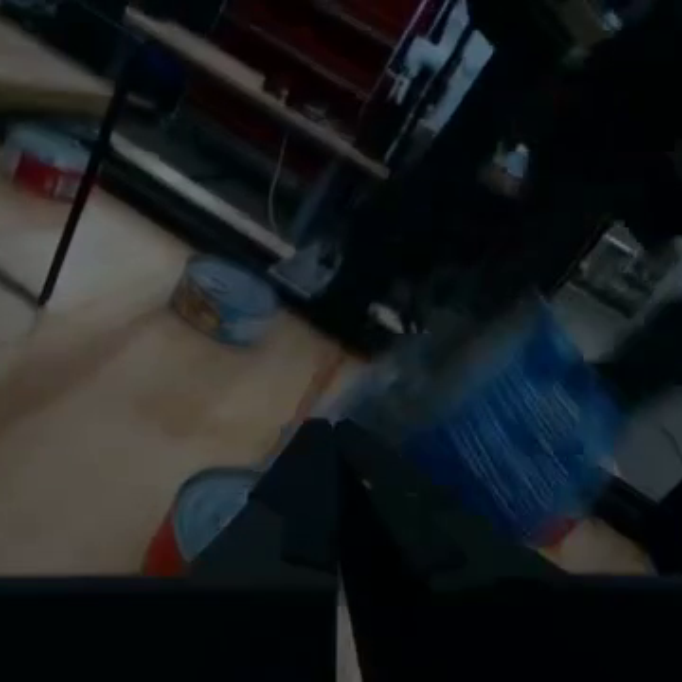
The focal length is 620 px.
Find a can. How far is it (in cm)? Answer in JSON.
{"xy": [224, 300], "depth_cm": 48.0}
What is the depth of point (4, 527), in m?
0.26
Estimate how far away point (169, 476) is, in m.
0.34
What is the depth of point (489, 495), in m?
0.11
